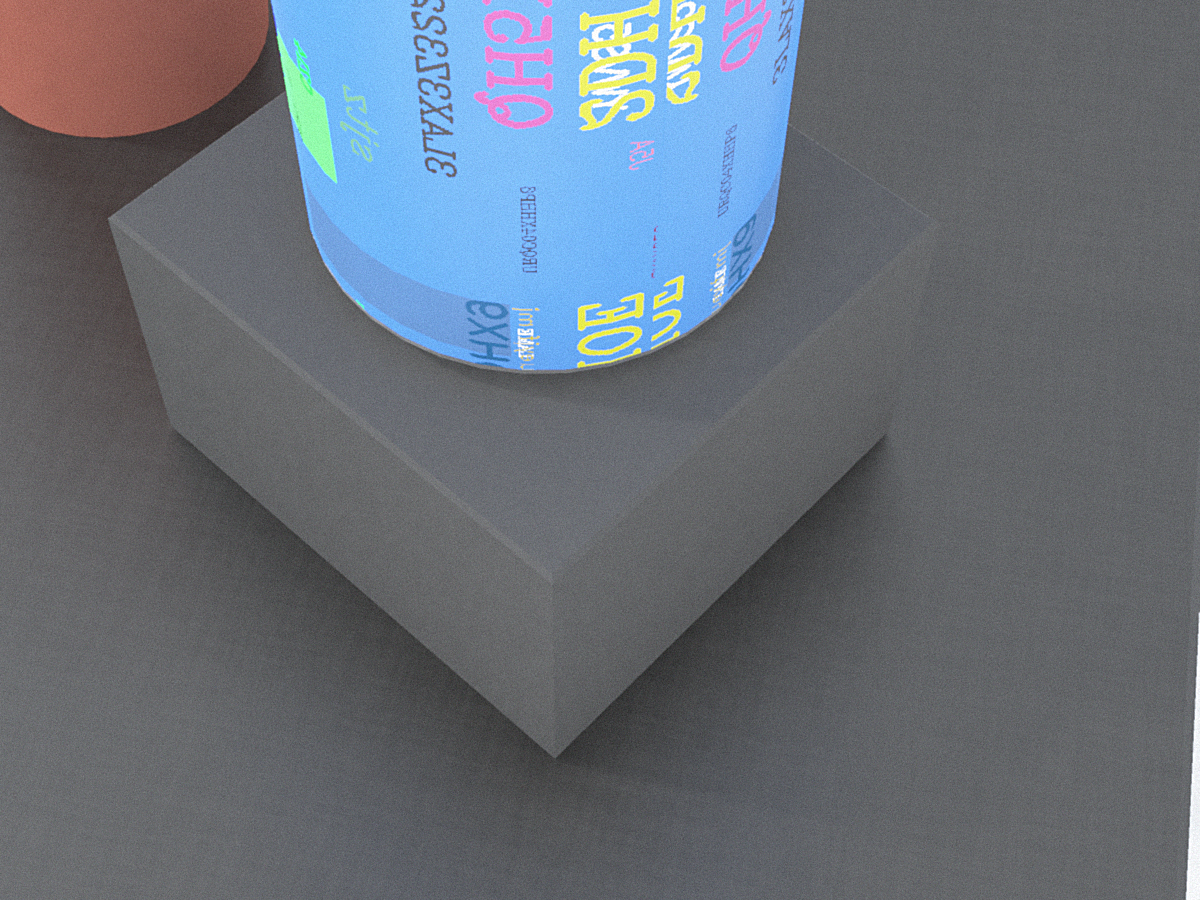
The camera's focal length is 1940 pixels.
Given the surface at (459, 171) and the surface at (366, 671), return the one closer to the camera. -> the surface at (459, 171)
Let me know the depth of the surface at (579, 305). Say it as you would aloud. -> twenty-four centimetres
Range to the surface at (168, 536)? Say it as you would aloud. -> thirty-one centimetres
nearer the camera? the surface at (775, 208) or the surface at (439, 160) -> the surface at (439, 160)
Work out how far the surface at (603, 319) is from the camera's viewpoint. Say it as you would aloud. -> twenty-five centimetres
What is the distance between the surface at (459, 171) and the surface at (366, 671), measured point to point? Say it as you would aloud. -> ten centimetres
